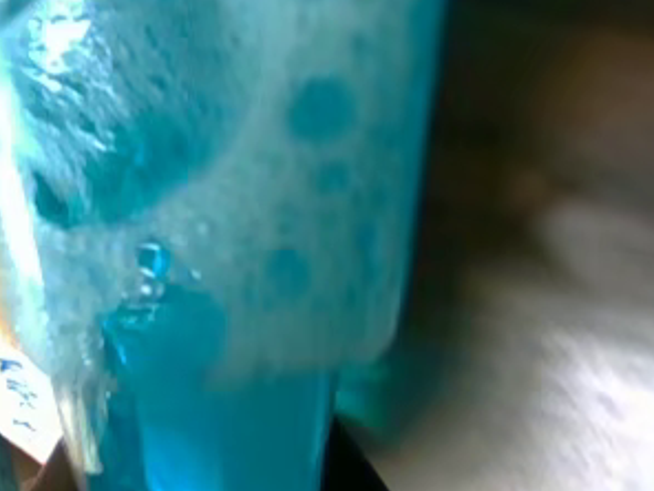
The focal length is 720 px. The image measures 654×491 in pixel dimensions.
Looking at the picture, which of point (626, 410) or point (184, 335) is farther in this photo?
point (626, 410)

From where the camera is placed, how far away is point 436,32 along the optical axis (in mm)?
87

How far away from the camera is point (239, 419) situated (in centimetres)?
6.5

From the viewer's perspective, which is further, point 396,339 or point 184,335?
point 396,339

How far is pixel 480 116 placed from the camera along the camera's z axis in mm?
92

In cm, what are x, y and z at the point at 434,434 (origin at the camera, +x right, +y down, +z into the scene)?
(1.6, 3.0, 12.0)

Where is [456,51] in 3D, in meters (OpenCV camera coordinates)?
(0.015, -0.023, 0.089)

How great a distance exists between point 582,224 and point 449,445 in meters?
0.045

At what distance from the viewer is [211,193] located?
6.8 cm

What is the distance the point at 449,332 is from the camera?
0.358 ft

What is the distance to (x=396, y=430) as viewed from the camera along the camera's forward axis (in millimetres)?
123

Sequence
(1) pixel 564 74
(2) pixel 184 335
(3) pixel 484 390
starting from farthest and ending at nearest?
(3) pixel 484 390, (1) pixel 564 74, (2) pixel 184 335

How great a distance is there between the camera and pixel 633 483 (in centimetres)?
10.5

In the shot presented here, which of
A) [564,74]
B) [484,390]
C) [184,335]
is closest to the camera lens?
[184,335]

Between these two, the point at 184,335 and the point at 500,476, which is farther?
the point at 500,476

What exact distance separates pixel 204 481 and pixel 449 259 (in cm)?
5.2

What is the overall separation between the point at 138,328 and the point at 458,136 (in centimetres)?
5.0

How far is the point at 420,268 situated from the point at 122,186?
5.2 centimetres

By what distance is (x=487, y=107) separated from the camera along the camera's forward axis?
9.1 centimetres

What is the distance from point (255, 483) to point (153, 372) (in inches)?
0.53

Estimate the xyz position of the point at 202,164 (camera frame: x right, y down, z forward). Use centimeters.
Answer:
(-1.2, -0.8, 6.8)

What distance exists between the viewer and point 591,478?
0.108 metres
